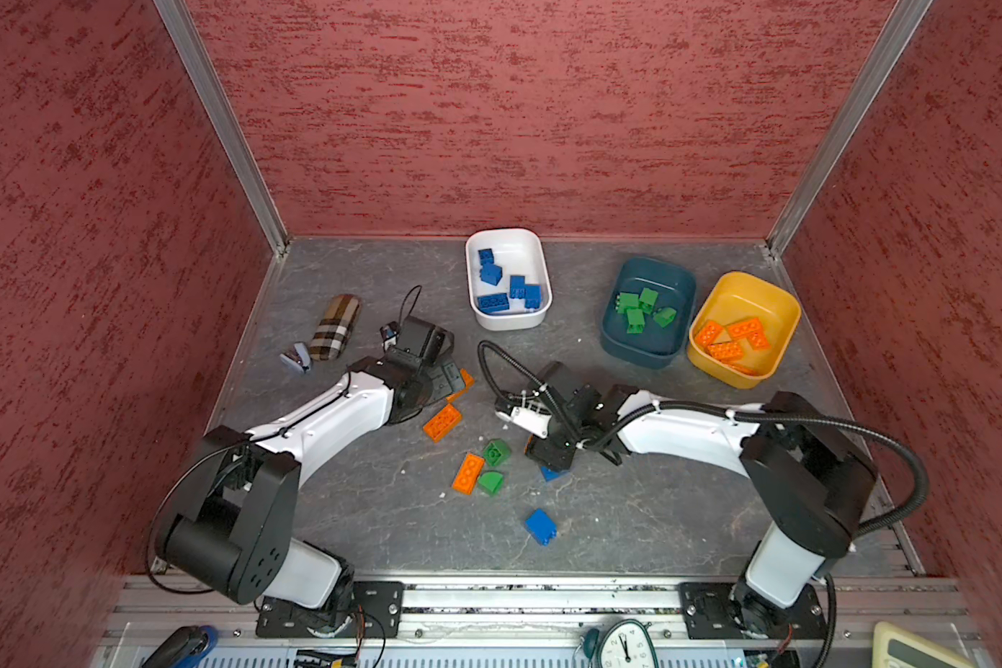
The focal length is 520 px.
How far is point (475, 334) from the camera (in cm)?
107.6
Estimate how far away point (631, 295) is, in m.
1.10
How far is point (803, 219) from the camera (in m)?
1.18
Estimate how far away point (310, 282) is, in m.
1.17
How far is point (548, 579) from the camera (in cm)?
80.3
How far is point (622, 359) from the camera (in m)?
1.03
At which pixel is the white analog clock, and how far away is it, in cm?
(619, 658), 69.0 cm
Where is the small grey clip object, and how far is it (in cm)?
(298, 359), 100.9 cm
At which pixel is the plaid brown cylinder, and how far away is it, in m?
(346, 309), 1.068 m
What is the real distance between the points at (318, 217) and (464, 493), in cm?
72.8
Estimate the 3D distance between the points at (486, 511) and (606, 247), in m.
0.65
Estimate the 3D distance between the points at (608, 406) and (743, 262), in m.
0.71
